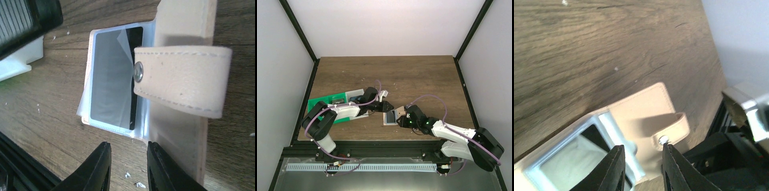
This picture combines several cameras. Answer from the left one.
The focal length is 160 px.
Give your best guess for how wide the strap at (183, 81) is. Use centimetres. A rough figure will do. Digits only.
2

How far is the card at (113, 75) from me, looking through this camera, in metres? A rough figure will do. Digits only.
0.14

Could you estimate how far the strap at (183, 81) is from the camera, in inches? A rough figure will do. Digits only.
2

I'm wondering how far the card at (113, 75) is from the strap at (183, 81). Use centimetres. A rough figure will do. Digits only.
10

